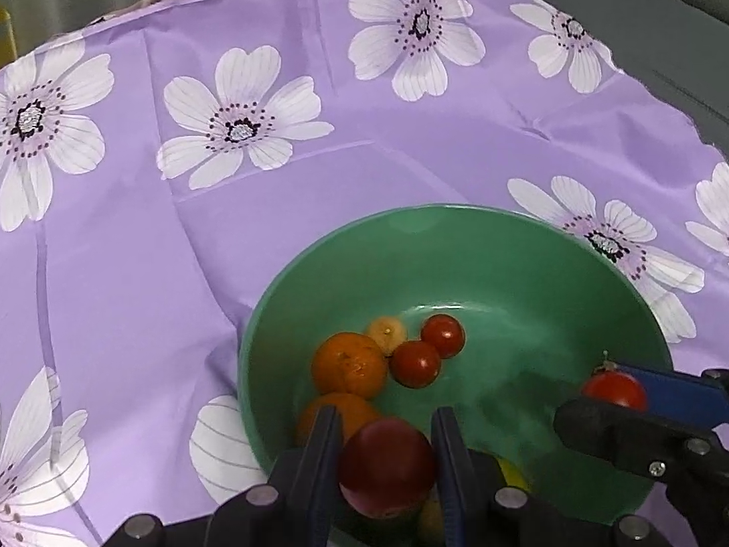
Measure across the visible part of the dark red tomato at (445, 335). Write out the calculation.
Physical span ~ 2.7 cm
Endpoints: (427, 319), (460, 349)
Apparent span = sqrt((460 - 427)**2 + (349 - 319)**2) = 45 px
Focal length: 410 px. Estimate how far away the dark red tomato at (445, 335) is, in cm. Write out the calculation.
Distance from the camera = focal length * physical span / apparent span = 410 * 2.7 / 45 = 24.6 cm
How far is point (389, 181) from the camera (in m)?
0.407
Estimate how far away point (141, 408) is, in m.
0.205
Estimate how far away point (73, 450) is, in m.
0.179
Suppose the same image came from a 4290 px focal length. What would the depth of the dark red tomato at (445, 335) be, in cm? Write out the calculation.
Distance from the camera = focal length * physical span / apparent span = 4290 * 2.7 / 45 = 257.4 cm
